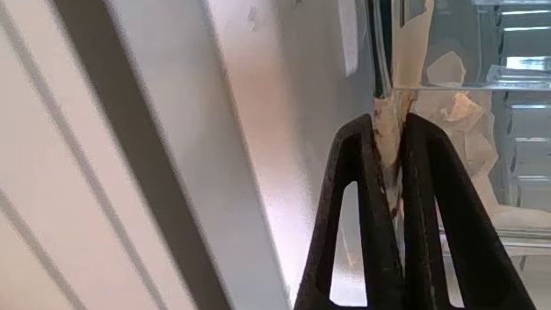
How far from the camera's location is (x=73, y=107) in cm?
23.1

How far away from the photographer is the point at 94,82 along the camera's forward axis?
219 millimetres

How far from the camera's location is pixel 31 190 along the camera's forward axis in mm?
270

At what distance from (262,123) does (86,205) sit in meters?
0.11

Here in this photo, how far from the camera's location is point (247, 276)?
0.805ft

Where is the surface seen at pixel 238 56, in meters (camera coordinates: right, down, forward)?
(-0.011, -0.030, 0.178)

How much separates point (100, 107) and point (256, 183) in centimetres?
6.8

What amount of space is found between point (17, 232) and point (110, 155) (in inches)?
3.37

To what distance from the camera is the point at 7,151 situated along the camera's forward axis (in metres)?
0.25

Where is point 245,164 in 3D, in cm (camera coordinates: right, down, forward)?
(-1.0, 0.3, 20.8)

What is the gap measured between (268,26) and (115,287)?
198 millimetres

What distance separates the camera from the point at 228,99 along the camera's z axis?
0.19 m

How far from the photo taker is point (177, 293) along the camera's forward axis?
0.31 meters

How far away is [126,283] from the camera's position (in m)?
0.31

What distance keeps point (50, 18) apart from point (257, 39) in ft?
0.26

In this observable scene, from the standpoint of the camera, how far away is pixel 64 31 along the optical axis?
0.21 m

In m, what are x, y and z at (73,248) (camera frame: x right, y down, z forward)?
(-0.098, 0.046, 0.297)
